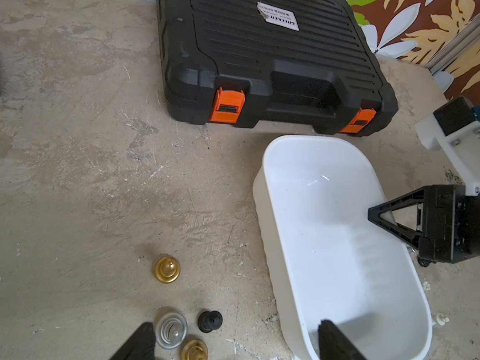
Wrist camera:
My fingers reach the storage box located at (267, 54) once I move 4 centimeters right, 11 centimeters up and 30 centimeters forward.
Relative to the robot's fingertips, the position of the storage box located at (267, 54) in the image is higher.
